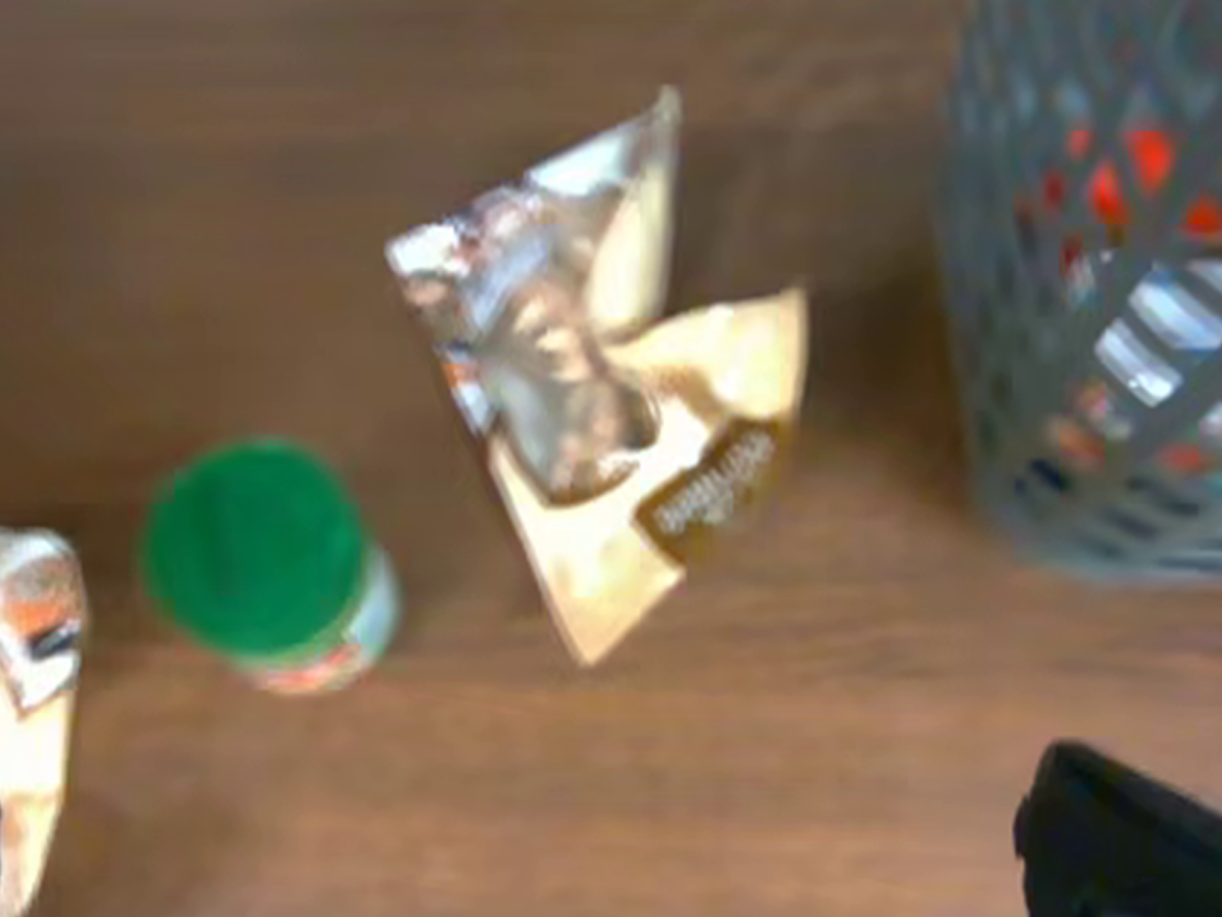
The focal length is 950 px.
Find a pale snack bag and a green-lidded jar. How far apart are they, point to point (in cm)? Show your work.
Pale snack bag: pixel (627, 409), depth: about 35.8 cm
Green-lidded jar: pixel (272, 580), depth: about 28.8 cm
Difference in the image plane: about 12.7 cm
Depth difference = 35.8 - 28.8 = 7.0 cm
Straight-line distance = sqrt(difference in the image plane^2 + depth difference^2) = sqrt(12.7^2 + 7.0^2) = 14.5 cm
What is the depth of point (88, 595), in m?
0.38
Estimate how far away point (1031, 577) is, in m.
0.36
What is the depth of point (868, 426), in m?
0.39
